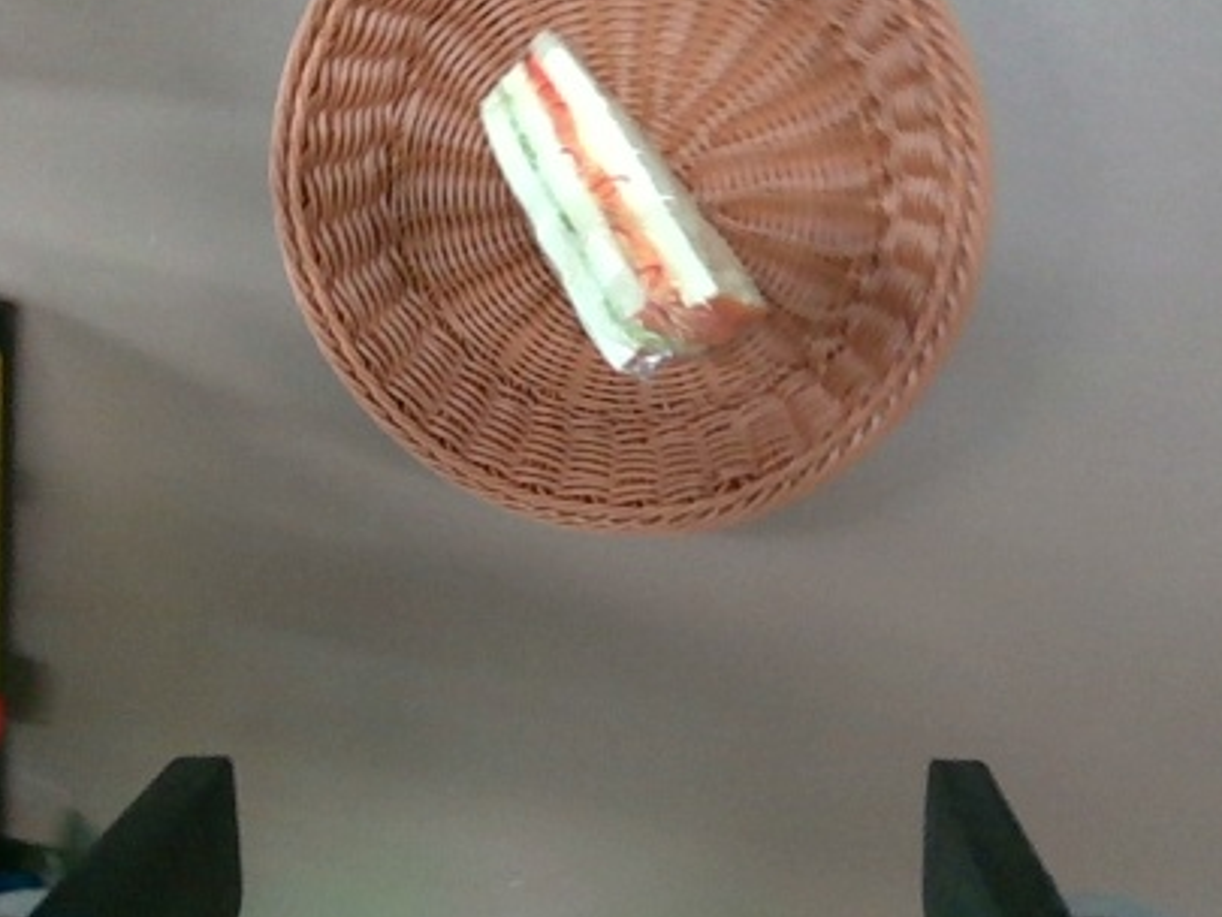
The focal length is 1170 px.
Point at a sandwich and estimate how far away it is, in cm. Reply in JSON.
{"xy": [614, 209], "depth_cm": 43.6}
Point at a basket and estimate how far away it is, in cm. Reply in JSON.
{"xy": [414, 417], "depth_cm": 52.3}
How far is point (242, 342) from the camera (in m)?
0.564
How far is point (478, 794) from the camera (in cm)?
64.1
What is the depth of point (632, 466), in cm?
53.9
